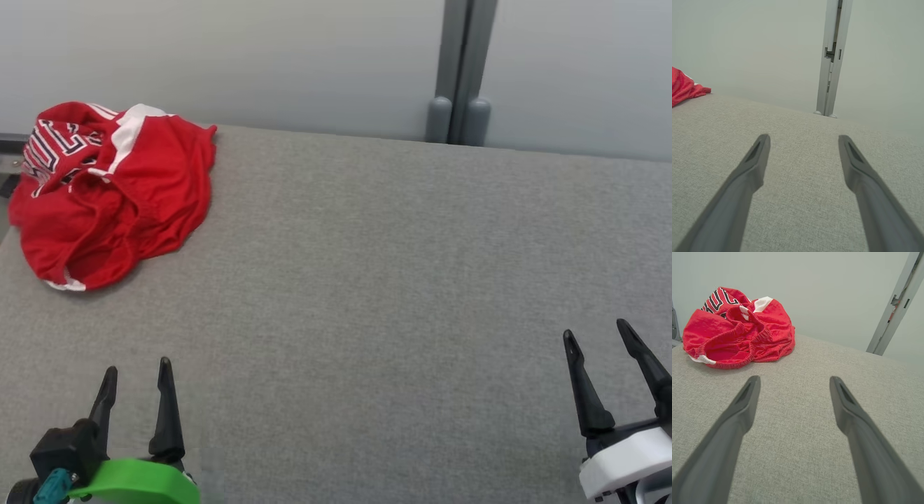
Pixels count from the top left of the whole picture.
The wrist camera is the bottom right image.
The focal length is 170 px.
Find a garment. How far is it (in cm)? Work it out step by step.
Pixel: (739, 334)
Edges: (689, 320), (795, 345)
Span in the image = √((795 - 689)² + (345 - 320)²) = 109 px
Actual span ≈ 20.4 cm
Distance from the camera = focal length × actual span / span in the image = 170 × 20.4 / 109 = 31.8 cm
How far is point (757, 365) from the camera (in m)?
0.315
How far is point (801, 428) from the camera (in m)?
0.222
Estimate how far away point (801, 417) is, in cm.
23.5
